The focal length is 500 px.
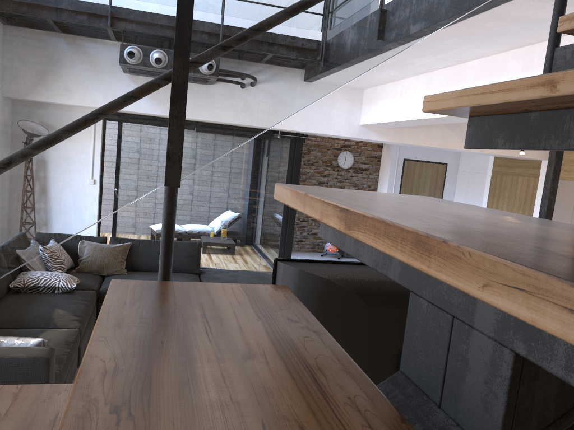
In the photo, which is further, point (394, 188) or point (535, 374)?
point (394, 188)

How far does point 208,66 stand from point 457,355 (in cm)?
64

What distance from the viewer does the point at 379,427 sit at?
45 centimetres

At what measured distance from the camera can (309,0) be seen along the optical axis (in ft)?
2.96

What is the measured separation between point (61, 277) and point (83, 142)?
3.81 metres

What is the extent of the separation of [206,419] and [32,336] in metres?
3.32

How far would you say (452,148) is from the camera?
22.3ft

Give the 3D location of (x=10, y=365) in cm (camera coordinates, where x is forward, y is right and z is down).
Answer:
(249, -139, 72)

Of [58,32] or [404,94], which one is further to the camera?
[404,94]

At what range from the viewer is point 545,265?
29 centimetres

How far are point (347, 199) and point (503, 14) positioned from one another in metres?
2.81

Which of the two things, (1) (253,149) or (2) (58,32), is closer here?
(2) (58,32)

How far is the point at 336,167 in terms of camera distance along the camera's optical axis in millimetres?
10223

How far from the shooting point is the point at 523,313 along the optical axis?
0.90 feet

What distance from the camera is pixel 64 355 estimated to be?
10.2 feet

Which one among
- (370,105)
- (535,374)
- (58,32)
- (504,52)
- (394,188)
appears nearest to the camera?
(535,374)

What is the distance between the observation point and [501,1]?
8.80ft

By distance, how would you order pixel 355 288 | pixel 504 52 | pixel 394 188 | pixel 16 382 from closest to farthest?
pixel 355 288, pixel 16 382, pixel 504 52, pixel 394 188

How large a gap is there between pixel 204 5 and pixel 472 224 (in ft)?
2.04

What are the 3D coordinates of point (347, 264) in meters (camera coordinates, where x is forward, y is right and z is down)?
(1.00, 0.12, 0.08)

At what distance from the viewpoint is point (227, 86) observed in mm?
889

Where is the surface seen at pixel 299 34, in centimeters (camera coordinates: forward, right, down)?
(91, 2, -34)

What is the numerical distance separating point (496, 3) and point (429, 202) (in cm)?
246
